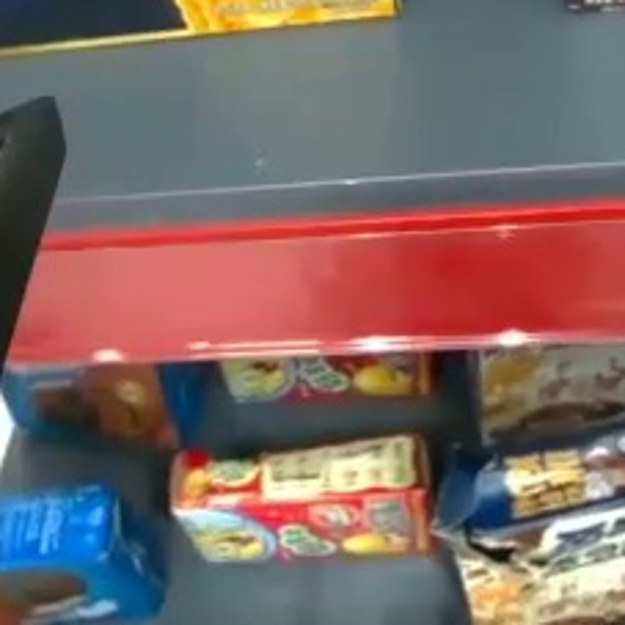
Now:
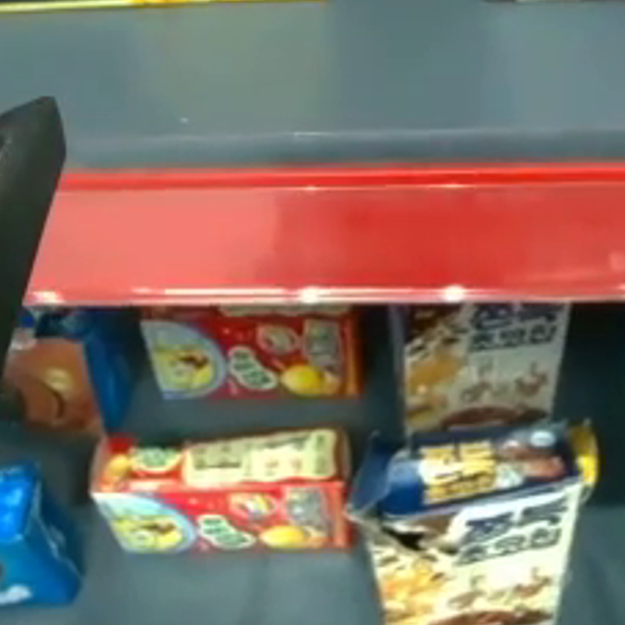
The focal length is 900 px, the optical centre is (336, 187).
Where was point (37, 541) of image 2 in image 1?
[120, 557]
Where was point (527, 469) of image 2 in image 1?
[617, 478]
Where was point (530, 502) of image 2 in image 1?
[622, 512]
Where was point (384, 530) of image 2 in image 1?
[472, 545]
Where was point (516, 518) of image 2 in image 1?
[608, 529]
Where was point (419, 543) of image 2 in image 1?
[510, 557]
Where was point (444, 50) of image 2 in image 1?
[529, 71]
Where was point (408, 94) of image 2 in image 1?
[495, 124]
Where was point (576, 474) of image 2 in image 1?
out of view
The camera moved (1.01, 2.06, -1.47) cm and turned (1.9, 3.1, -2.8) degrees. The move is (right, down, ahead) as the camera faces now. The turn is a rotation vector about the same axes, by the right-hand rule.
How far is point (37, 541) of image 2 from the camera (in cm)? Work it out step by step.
Same point in image 1: (120, 557)
Lens distortion: small
Corrected for the turn = (120, 557) rotated by (-1.9, -3.1, 2.8) degrees = (45, 586)
Shift in y = 586 - 541 = 45 px
Pixels from centre = 586 - 187 = 399 px
Depth = (focal length × move down - pixels from centre × move ahead) / shift = (900 × 2.06 - 399 × (-1.47)) / 45 = (1854 - (-586.53)) / 45 = 2440.53 / 45 = 54.2 cm
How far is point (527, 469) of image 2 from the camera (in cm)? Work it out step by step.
Same point in image 1: (617, 478)
Lens distortion: small
Corrected for the turn = (617, 478) rotated by (-1.9, -3.1, 2.8) degrees = (552, 519)
Shift in y = 519 - 469 = 50 px
Pixels from centre = 519 - 187 = 332 px
Depth = (focal length × move down - pixels from centre × move ahead) / shift = (900 × 2.06 - 332 × (-1.47)) / 50 = (1854 - (-488.04)) / 50 = 2342.04 / 50 = 46.8 cm
